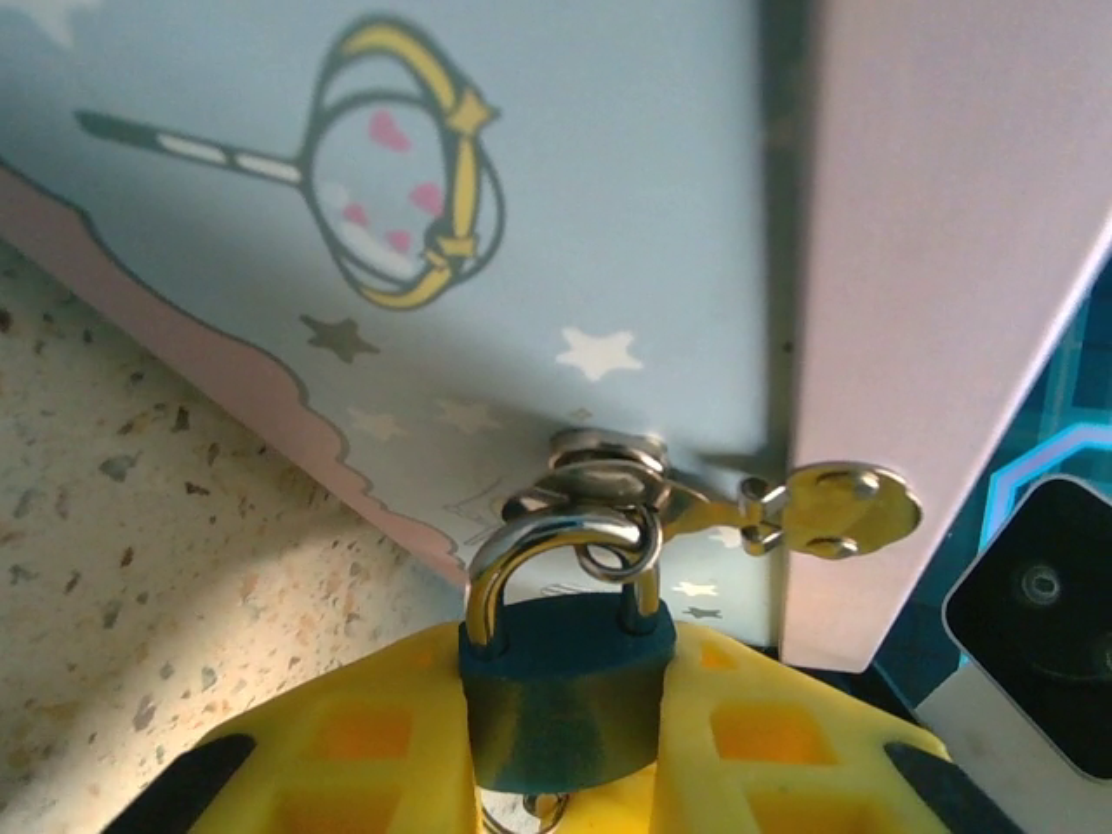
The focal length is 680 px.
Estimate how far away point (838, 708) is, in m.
0.068
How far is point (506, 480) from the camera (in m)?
0.082
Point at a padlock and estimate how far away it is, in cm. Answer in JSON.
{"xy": [562, 673], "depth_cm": 7.1}
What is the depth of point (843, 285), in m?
0.044
